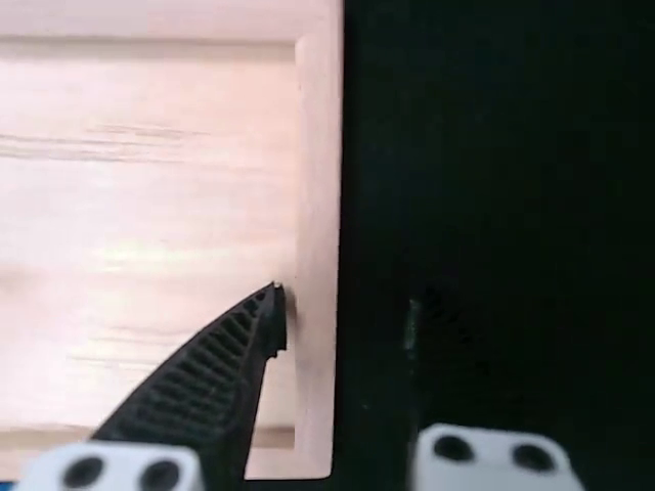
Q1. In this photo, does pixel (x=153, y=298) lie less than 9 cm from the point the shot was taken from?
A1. No.

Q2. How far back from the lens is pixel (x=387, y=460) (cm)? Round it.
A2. About 14 cm.

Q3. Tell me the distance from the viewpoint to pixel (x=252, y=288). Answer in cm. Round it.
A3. About 13 cm.

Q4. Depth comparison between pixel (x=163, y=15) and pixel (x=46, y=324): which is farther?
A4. Pixel (x=46, y=324).

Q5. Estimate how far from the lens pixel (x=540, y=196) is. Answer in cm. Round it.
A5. About 12 cm.

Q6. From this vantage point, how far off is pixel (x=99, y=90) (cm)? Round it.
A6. About 12 cm.

